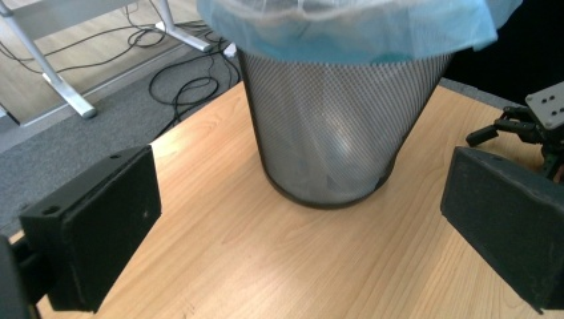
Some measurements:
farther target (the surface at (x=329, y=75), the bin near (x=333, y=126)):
the bin near (x=333, y=126)
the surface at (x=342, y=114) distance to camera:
0.251 m
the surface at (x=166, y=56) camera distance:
1.748 m
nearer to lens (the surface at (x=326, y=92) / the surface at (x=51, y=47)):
the surface at (x=326, y=92)
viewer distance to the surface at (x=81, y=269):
0.061 m
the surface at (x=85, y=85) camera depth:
1.581 m
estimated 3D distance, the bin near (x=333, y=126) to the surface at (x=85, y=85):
1.776 m
